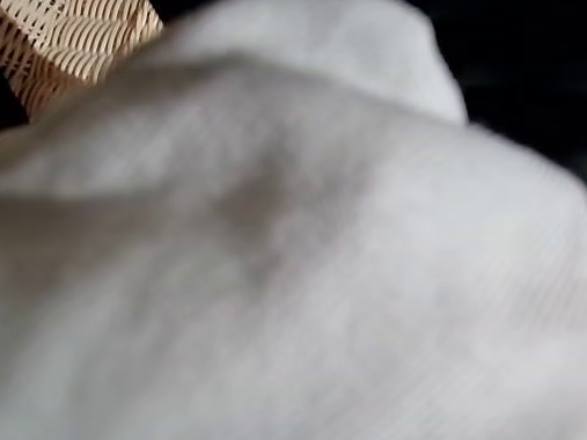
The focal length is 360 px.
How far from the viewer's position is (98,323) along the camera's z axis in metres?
0.07

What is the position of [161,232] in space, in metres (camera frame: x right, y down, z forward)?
(-0.027, 0.003, 0.075)

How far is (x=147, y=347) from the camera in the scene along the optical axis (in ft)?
0.21

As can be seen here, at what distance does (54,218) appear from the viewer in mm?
78

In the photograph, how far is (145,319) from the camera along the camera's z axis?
67mm

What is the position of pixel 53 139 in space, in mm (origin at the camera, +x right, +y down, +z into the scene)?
(-52, -17, 85)

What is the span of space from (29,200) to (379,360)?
0.263 feet

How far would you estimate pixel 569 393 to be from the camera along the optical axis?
0.226ft

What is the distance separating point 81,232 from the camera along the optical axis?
0.248ft

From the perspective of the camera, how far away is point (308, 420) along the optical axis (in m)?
0.06

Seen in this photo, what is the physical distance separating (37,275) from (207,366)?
0.04 m

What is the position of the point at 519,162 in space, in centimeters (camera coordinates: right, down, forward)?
(4.0, -1.0, 6.5)

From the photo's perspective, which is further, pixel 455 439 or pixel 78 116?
pixel 78 116

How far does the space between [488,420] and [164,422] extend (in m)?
0.06

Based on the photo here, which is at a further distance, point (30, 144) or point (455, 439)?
point (30, 144)

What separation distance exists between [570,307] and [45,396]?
0.302 feet

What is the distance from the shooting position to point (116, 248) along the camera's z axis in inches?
2.89

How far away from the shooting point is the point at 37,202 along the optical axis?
0.265 ft

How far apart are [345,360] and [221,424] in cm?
2.5
